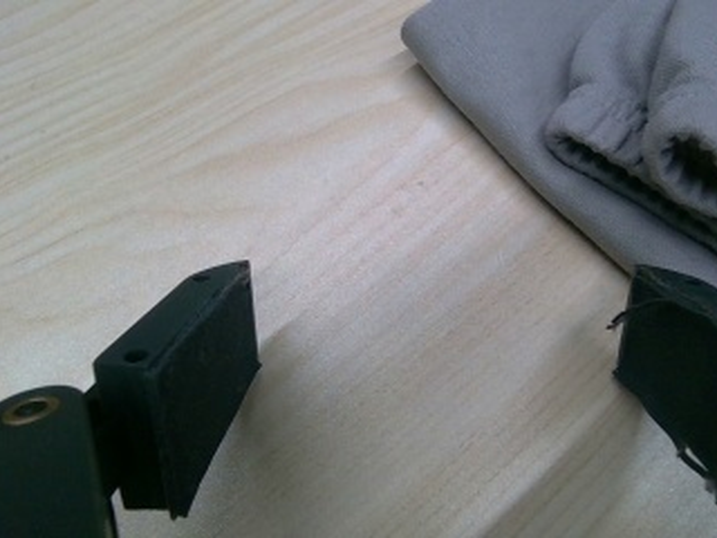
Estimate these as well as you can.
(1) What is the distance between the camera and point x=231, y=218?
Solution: 124 millimeters
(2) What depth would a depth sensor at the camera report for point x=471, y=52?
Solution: 128 millimeters
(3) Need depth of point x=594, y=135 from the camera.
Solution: 106 millimeters
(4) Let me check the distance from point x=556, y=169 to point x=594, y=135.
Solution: 12 millimeters
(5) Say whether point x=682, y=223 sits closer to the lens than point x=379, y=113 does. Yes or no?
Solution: yes
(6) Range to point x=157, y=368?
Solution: 64 millimeters
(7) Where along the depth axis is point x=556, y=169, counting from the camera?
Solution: 115 millimeters
